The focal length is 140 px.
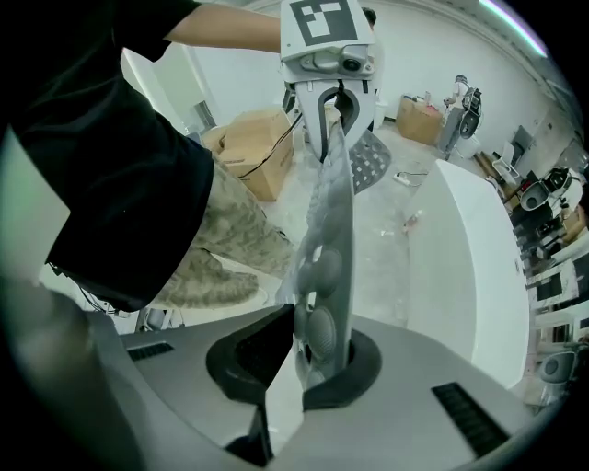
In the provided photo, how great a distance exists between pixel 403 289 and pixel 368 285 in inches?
11.20

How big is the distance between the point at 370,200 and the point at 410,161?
120.5 centimetres

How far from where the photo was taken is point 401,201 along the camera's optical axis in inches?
47.88

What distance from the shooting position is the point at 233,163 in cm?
104.8

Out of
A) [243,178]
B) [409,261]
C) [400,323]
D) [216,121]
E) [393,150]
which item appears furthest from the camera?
[216,121]

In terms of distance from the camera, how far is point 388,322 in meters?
0.75

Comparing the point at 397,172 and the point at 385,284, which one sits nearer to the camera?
the point at 385,284

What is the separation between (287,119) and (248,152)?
0.67 metres

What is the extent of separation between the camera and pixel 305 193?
138.4 cm

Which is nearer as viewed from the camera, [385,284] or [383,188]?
[385,284]

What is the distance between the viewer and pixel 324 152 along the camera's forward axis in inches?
6.18

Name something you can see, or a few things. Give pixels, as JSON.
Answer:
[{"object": "mat", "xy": [327, 247]}]

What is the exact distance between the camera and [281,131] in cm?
122.1

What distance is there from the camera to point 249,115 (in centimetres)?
115.9

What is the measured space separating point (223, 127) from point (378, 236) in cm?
210.9

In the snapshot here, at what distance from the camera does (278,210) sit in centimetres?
131.4

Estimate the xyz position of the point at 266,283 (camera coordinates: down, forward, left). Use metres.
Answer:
(0.375, 1.007, 0.226)

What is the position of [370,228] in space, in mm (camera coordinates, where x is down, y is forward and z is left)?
(-49, 1108, -634)
